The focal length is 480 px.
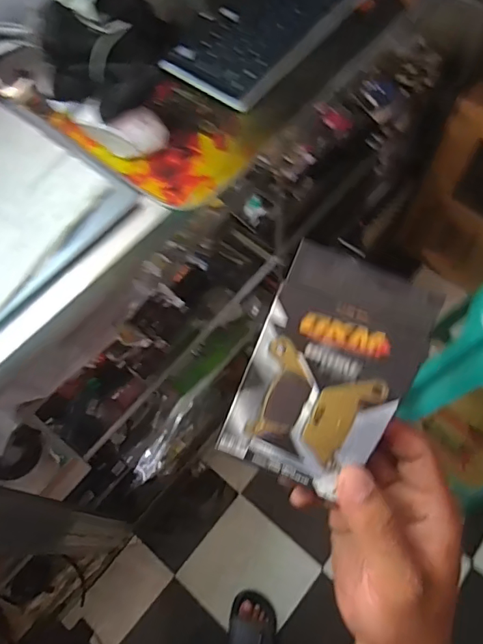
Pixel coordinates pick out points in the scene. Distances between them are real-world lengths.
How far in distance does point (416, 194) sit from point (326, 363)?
4.352 feet

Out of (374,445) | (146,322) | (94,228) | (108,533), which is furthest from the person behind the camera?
(108,533)

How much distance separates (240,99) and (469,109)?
2.896ft

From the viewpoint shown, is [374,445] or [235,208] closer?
[374,445]

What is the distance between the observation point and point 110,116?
20.89 inches

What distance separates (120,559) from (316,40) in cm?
127.2

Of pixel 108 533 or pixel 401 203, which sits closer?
pixel 108 533

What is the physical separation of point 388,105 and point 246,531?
116.3 centimetres

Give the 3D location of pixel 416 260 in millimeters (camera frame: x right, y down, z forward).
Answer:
(563, -198, 1556)

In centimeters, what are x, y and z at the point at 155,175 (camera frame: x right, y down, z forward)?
(-9.7, -16.5, 54.5)

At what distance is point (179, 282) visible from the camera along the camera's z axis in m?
0.986

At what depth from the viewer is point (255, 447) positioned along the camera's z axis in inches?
10.97

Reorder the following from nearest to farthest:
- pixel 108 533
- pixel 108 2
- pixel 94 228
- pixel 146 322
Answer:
1. pixel 94 228
2. pixel 108 2
3. pixel 146 322
4. pixel 108 533

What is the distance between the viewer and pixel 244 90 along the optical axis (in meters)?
0.571

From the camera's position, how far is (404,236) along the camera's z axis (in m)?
1.540

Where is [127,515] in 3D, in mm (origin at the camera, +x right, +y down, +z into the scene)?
(-292, 495, 1236)

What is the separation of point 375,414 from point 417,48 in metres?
1.130

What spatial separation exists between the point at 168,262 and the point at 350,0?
0.539 m

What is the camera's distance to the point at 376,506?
25.7 centimetres

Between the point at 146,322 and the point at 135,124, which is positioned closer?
the point at 135,124

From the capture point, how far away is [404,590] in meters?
0.248

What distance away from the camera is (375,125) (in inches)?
45.22

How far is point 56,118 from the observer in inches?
22.96
